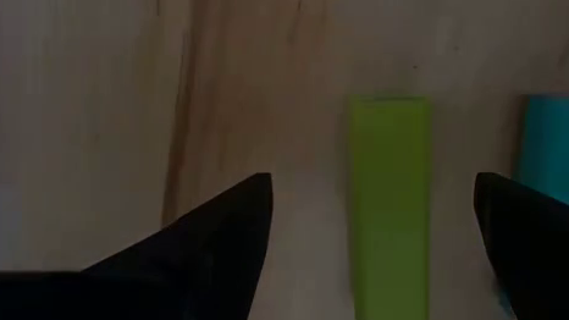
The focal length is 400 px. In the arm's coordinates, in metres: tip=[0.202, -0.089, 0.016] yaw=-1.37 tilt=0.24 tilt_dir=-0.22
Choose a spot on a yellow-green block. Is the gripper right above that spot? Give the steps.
Yellow-green block: at (390, 210)
Where the gripper would land: (367, 180)
Error right in the picture ~ 0.007 m
Error up in the picture ~ -0.010 m
Picture right, in the arm's axes = (cos(yaw), sin(yaw)) = (cos(-1.37), sin(-1.37)) = (0.199, -0.980)
Picture up, in the arm's axes = (-sin(yaw), cos(yaw)) = (0.980, 0.199)
Move = error right * picture right + error up * picture up = 0.007 * (0.199, -0.980) + (-0.010) * (0.980, 0.199) = (-0.008, -0.009) m
New position = tip + move = (0.202, -0.089) + (-0.008, -0.009) = (0.194, -0.098) m
Distance to move = sqrt((-0.008)**2 + (-0.009)**2) = 0.012 m
Lined up (within 0.02 m)? 0.012 < 0.02, so yes
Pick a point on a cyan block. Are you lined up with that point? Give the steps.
Cyan block: at (567, 155)
Where the gripper would land: (367, 180)
Error right in the picture ~ 0.062 m
Error up in the picture ~ 0.007 m
Picture right, in the arm's axes = (cos(yaw), sin(yaw)) = (cos(-1.37), sin(-1.37)) = (0.199, -0.980)
Picture up, in the arm's axes = (-sin(yaw), cos(yaw)) = (0.980, 0.199)
Move = error right * picture right + error up * picture up = 0.062 * (0.199, -0.980) + 0.007 * (0.980, 0.199) = (0.019, -0.059) m
New position = tip + move = (0.202, -0.089) + (0.019, -0.059) = (0.221, -0.148) m
Distance to move = sqrt(0.019**2 + (-0.059)**2) = 0.062 m
Lined up (within 0.02 m)? 0.062 >= 0.02, so no
